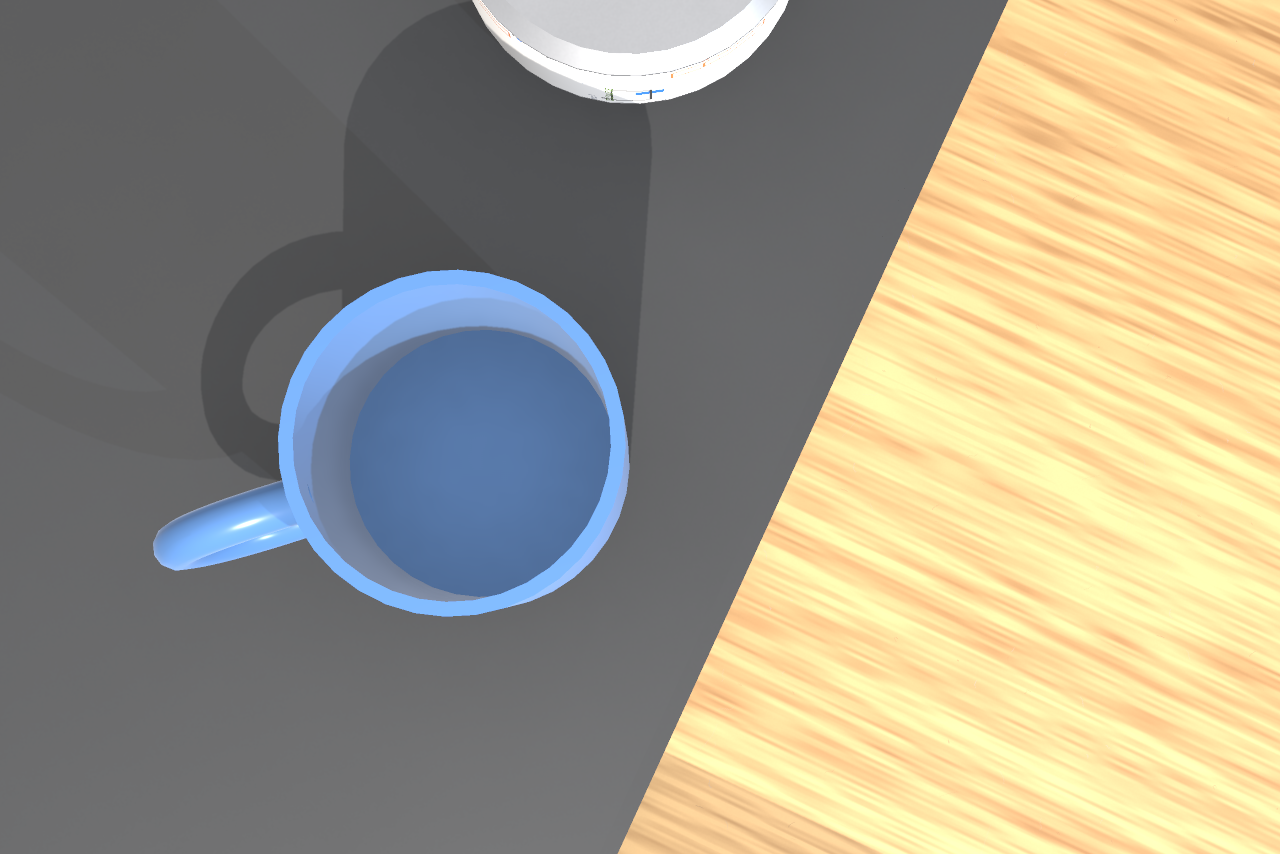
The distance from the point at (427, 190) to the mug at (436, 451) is 6.5 centimetres.
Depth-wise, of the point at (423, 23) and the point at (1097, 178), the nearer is the point at (423, 23).
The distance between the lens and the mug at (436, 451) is 46.4 centimetres.
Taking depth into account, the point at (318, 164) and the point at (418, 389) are 6.2 centimetres apart.
